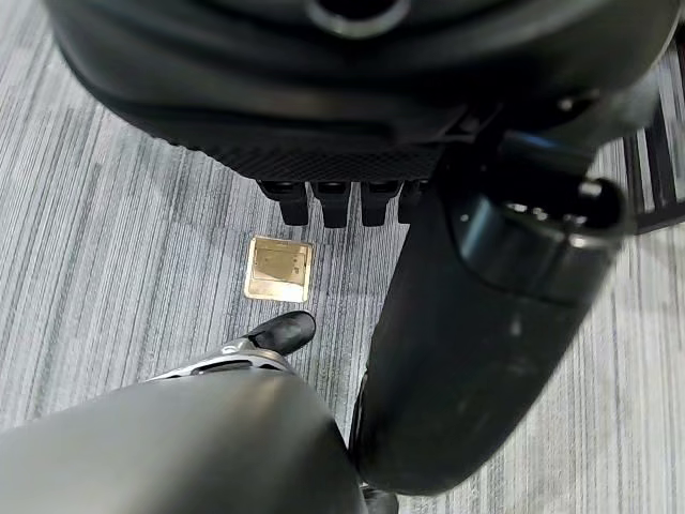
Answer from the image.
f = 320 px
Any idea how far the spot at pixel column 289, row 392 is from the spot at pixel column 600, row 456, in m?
Around 0.816 m.

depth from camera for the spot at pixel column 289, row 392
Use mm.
Around 110 mm.

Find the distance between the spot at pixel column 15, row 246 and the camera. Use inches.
Around 22.3 in.

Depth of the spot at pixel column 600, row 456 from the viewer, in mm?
Around 652 mm.

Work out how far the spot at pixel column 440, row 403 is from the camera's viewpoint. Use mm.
Around 58 mm.

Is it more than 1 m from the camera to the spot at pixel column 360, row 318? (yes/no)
No.

